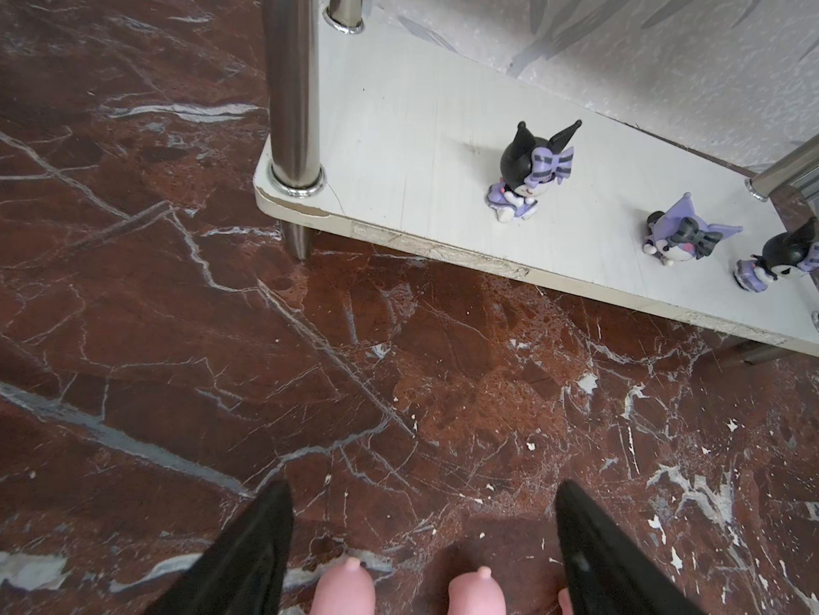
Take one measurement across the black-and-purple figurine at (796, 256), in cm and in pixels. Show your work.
True size ~ 3.2 cm
Endpoints: (785, 233), (806, 274)
Size in pixels = sqrt((806 - 785)**2 + (274 - 233)**2) = 46 px
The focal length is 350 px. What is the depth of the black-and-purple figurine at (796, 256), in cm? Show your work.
Distance = focal length * true size / size in pixels = 350 * 3.2 / 46 = 24.3 cm
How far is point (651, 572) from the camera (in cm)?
6.3
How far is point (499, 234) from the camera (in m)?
0.228
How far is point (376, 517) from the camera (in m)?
0.196
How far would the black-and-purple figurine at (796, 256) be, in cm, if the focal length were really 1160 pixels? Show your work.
Distance = focal length * true size / size in pixels = 1160 * 3.2 / 46 = 80.7 cm
